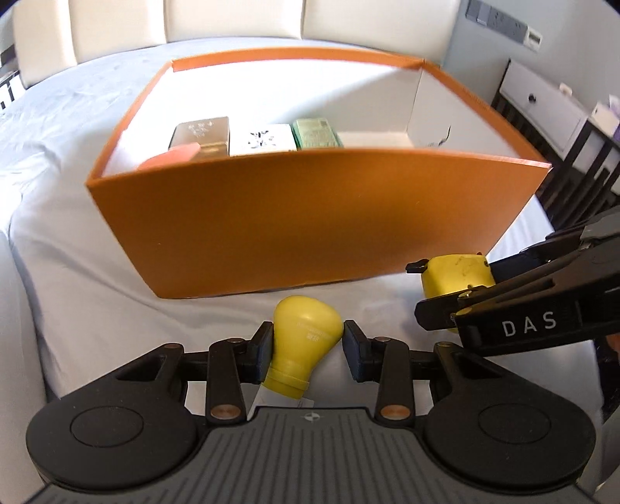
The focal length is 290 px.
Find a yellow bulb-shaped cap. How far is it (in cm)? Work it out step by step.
Pixel: (306, 333)
Edge pixels: (279, 393), (317, 299)
Size in the image = sqrt((317 - 279)**2 + (393 - 299)**2) = 101 px
True size ~ 5.0 cm
Distance = focal length * true size / size in the image = 290 * 5.0 / 101 = 14.4 cm
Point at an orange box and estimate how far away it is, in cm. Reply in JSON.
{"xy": [310, 229], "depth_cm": 17.2}
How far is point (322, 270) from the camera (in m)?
0.216
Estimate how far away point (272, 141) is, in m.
0.293
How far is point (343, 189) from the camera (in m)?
0.149
